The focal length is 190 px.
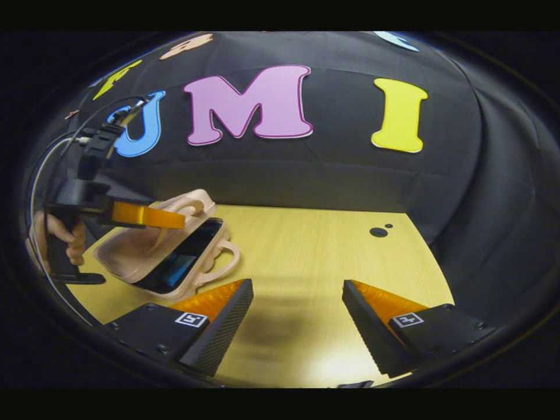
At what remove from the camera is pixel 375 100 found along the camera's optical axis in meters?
0.361

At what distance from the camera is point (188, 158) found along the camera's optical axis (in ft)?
1.818

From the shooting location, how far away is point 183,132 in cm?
49.2

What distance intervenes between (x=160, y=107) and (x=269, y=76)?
37.6 cm

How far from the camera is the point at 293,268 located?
1.320ft

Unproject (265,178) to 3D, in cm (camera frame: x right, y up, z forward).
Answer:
(-4.5, 11.0, 56.9)

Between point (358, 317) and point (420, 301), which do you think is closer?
point (358, 317)

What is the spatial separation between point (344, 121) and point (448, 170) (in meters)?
0.405

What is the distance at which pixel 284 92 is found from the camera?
0.393 m

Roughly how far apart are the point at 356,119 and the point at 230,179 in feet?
1.422

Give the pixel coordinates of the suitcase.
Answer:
[165, 256]

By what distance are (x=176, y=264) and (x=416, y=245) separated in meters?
0.651

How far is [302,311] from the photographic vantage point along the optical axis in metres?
0.295

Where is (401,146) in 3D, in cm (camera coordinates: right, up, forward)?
(34.2, 20.9, 41.8)

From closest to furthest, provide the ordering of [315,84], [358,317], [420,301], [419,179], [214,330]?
[214,330] < [358,317] < [420,301] < [315,84] < [419,179]

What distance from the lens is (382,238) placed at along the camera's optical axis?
0.466m

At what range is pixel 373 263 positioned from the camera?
15.17 inches

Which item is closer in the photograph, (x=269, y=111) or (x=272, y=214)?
(x=269, y=111)
